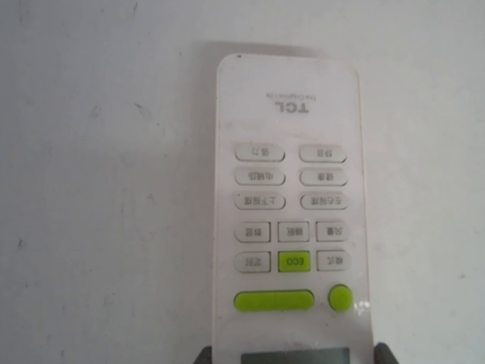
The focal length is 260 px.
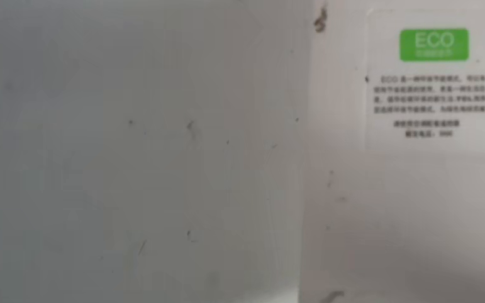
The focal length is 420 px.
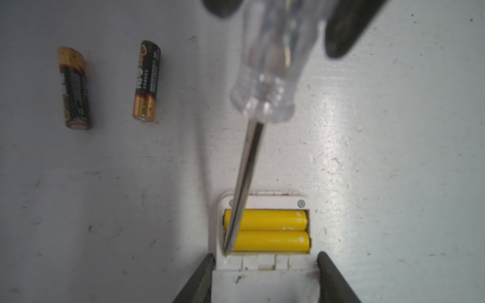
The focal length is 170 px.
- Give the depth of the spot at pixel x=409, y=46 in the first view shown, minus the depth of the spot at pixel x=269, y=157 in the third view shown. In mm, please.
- 29 millimeters
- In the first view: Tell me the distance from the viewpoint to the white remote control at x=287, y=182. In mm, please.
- 91 millimeters
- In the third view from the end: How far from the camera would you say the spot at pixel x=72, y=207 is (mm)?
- 114 millimeters
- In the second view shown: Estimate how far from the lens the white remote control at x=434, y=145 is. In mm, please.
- 74 millimeters
